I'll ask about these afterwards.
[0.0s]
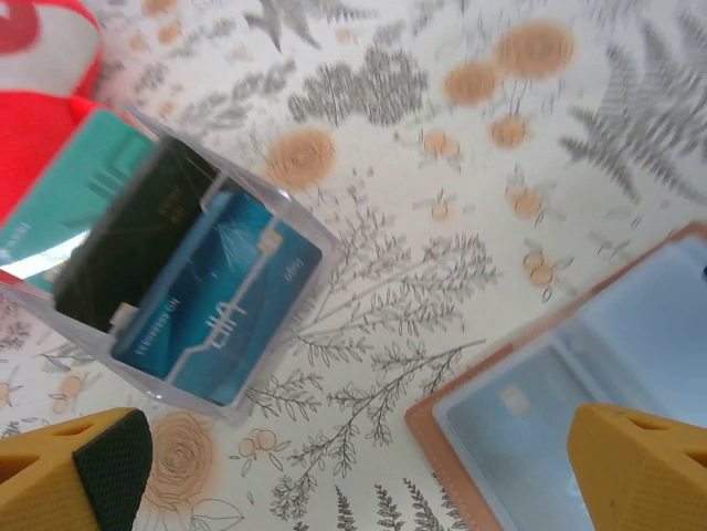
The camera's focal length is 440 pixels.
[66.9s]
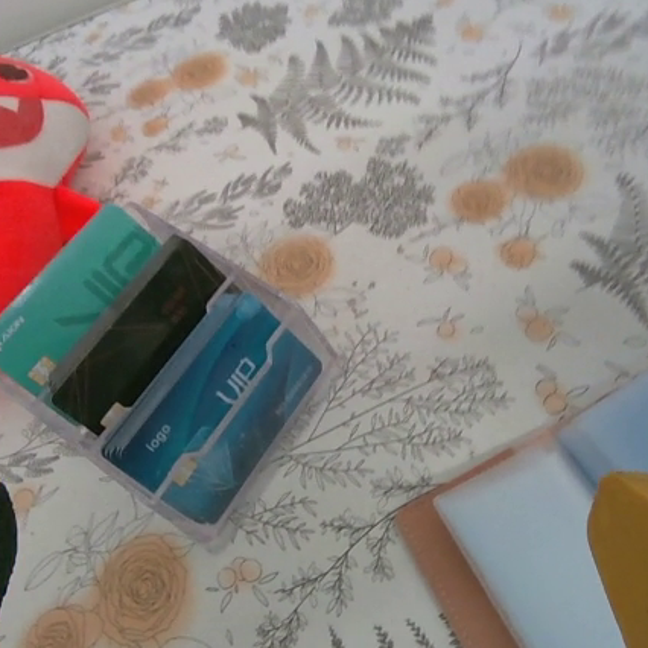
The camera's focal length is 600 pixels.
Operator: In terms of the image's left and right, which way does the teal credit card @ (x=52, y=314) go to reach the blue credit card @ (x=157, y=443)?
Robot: Right.
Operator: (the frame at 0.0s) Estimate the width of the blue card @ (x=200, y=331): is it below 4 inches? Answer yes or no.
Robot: Yes.
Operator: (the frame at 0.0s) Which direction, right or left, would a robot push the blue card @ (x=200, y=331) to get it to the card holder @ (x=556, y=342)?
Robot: Right.
